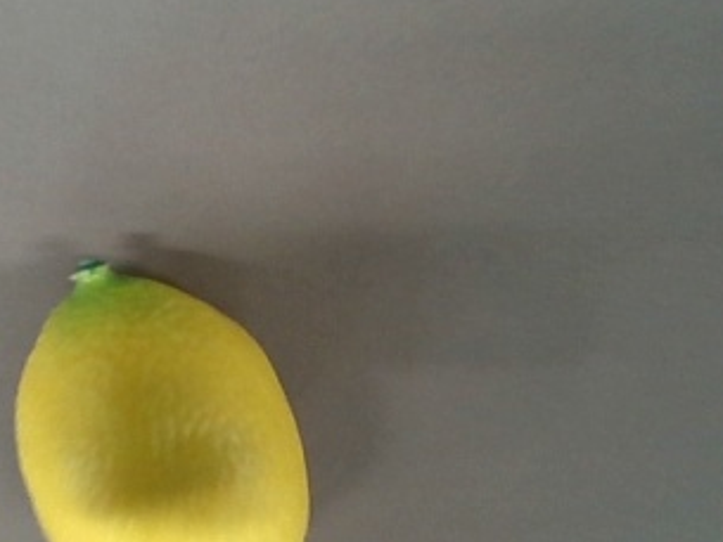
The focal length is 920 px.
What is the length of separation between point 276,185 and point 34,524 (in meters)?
0.128

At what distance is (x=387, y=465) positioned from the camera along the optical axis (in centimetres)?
26.9

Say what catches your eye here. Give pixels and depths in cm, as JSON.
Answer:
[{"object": "lemon", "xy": [164, 455], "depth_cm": 19.4}]

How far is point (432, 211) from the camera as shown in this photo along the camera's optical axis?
242mm

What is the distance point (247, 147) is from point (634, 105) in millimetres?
95

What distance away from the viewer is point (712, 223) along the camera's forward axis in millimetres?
250

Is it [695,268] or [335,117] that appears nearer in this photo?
[335,117]

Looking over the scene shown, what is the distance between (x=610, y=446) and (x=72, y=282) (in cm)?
15.9

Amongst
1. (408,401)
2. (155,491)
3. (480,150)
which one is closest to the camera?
(155,491)

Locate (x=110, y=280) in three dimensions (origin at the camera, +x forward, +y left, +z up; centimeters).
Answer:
(22.4, 6.3, -0.2)

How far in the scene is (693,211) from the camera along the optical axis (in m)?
0.249

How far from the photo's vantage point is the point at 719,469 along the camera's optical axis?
0.279m

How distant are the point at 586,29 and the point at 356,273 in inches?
3.21

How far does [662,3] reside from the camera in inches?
8.94

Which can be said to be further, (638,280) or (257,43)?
(638,280)

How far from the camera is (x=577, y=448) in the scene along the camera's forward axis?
27.3 centimetres

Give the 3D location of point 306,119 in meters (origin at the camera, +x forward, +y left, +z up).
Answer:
(0.229, 0.014, 0.038)

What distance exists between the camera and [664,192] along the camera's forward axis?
246 mm
